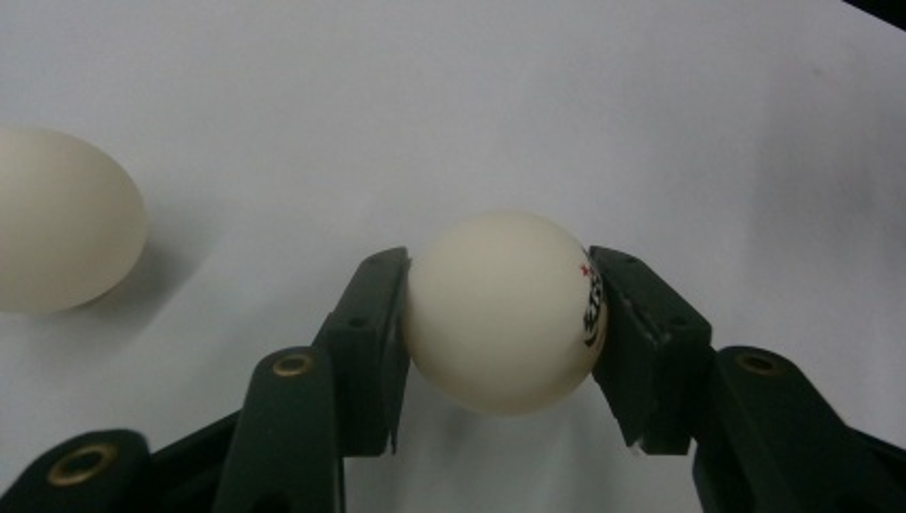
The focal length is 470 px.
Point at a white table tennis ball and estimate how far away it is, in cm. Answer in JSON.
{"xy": [505, 317], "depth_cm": 6.5}
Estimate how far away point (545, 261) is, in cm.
6.8
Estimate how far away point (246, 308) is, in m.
0.119
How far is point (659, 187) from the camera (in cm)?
16.9
